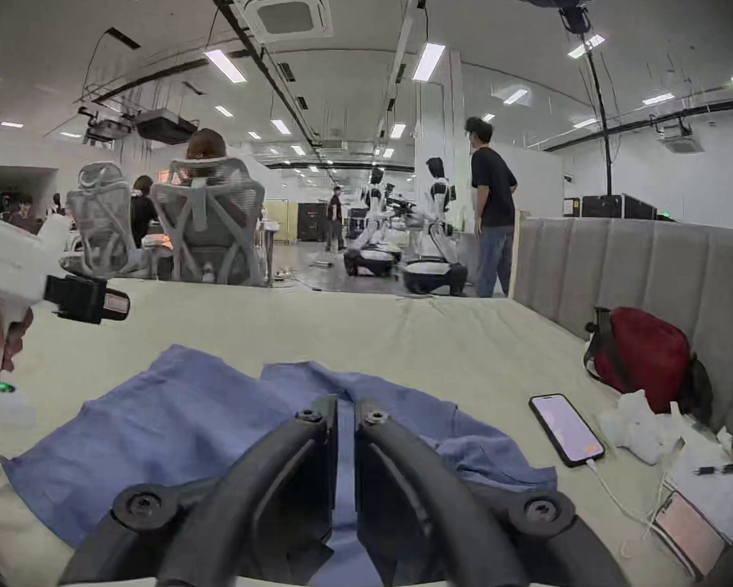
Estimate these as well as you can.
1. From the camera, how far is the point at 585,242, in m? Roughly is fine.
0.6 m
2. From the camera, how far is the point at 278,124, in m? Roughly is fine.
6.1 m
3. From the camera, how far is the point at 441,286, in m? Roughly is fine.
2.8 m
4. From the camera, how far is the point at 548,430, in m? Roughly is fine.
0.3 m
5. From the camera, how far is the point at 295,91, in m? Roughly is fine.
5.9 m
6. From the camera, how far is the point at 292,283, in m? Roughly is fine.
3.2 m
7. Estimate the camera's range to the point at 493,328. In m, please. Roughly is fine.
0.7 m
8. What's the straight distance from the point at 441,286 over to the point at 278,124, in m? Roughly is fine.
6.4 m
